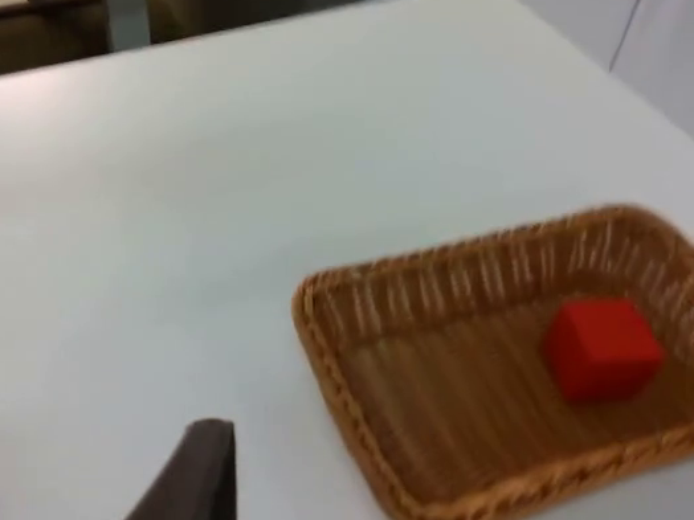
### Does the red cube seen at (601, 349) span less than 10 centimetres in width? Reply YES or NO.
YES.

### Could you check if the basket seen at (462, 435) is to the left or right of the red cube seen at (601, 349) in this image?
Left.

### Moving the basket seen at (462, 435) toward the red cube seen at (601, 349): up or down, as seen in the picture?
Up.

